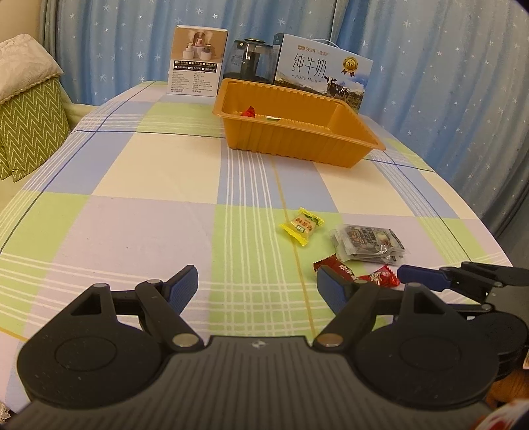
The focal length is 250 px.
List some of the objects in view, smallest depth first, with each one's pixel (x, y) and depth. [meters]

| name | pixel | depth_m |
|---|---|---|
| red candy | [384, 277] | 0.202 |
| red candy | [332, 261] | 0.213 |
| clear plastic snack packet | [366, 241] | 0.229 |
| clear plastic snack packet | [394, 258] | 0.232 |
| yellow wrapped candy | [301, 227] | 0.244 |
| orange plastic basket | [261, 117] | 0.489 |
| white brown product box | [197, 53] | 0.516 |
| glass kettle | [250, 59] | 0.558 |
| white brown product box | [316, 67] | 0.575 |
| blue star curtain | [105, 48] | 0.831 |

